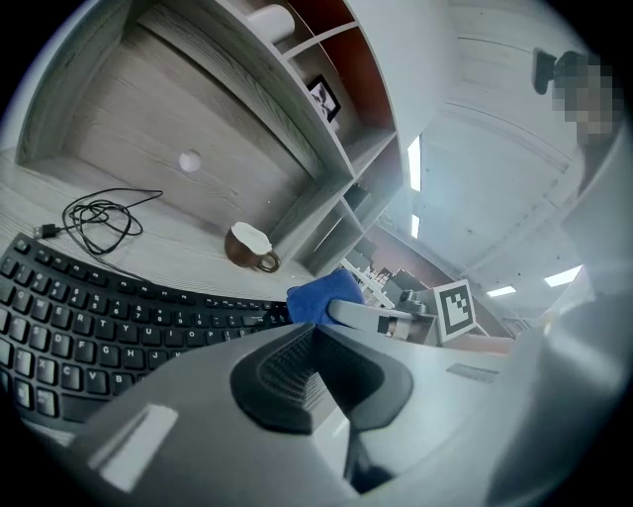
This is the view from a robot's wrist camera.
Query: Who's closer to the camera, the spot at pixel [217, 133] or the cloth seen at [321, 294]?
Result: The cloth seen at [321, 294].
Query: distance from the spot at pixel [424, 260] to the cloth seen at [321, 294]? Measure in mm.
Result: ~5585 mm.
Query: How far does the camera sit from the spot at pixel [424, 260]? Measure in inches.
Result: ~173 in.
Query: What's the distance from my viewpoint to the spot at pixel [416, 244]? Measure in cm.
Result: ~449 cm.
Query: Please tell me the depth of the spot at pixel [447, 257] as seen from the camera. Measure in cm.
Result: ~366 cm.
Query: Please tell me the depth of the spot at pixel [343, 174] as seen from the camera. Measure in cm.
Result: ~39 cm.
